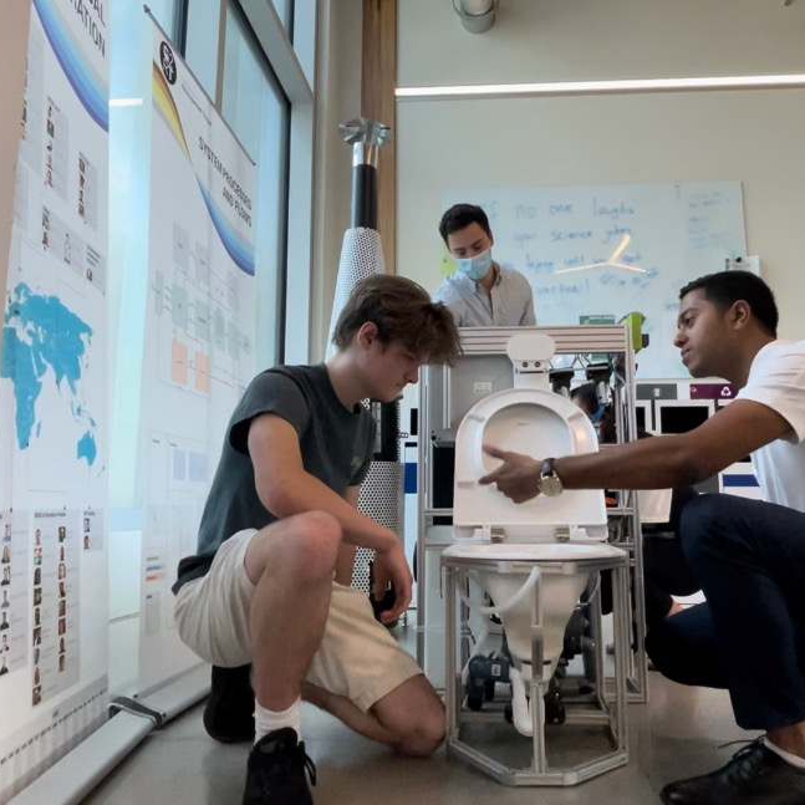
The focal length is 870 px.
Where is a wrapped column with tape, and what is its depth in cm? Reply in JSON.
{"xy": [352, 271], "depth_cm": 338.6}
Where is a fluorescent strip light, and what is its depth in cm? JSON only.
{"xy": [688, 83], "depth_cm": 447.4}
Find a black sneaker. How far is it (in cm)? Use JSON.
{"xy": [763, 781], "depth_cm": 147.8}
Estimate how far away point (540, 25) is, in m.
4.547
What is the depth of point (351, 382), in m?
1.801
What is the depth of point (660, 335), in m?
4.259
